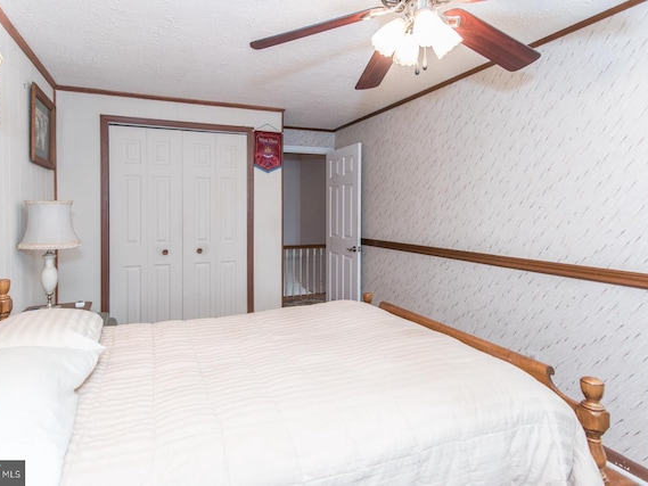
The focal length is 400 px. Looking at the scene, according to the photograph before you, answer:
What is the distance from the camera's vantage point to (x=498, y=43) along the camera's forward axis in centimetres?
173

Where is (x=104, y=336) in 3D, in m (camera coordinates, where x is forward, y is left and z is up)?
(1.87, 1.05, -0.45)

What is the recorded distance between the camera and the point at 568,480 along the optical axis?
1.30 m

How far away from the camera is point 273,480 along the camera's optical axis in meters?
0.99

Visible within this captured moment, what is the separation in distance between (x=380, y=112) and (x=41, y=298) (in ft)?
11.1

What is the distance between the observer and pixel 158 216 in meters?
3.66

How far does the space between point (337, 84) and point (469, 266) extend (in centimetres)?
177

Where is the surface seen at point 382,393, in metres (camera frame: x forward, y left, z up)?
(1.31, -0.19, -0.49)

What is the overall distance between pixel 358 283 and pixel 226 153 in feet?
6.21

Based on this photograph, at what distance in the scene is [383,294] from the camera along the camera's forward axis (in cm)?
411

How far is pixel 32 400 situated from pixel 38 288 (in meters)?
2.25

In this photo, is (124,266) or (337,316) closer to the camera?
(337,316)

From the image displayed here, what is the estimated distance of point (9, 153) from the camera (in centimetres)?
219

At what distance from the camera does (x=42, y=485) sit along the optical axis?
822mm

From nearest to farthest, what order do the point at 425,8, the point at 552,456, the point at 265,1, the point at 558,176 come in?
the point at 552,456 → the point at 425,8 → the point at 265,1 → the point at 558,176

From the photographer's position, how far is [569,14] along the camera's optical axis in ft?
7.00

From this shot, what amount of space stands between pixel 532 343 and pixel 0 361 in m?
2.65

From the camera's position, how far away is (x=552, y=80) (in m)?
2.39

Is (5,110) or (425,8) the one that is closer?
(425,8)

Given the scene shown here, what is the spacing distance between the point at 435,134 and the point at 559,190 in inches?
48.0

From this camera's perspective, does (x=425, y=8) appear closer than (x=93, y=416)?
No

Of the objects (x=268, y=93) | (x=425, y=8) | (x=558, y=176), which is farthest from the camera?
(x=268, y=93)

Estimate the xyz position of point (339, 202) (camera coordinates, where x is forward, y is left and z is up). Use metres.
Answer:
(4.52, -0.18, 0.46)
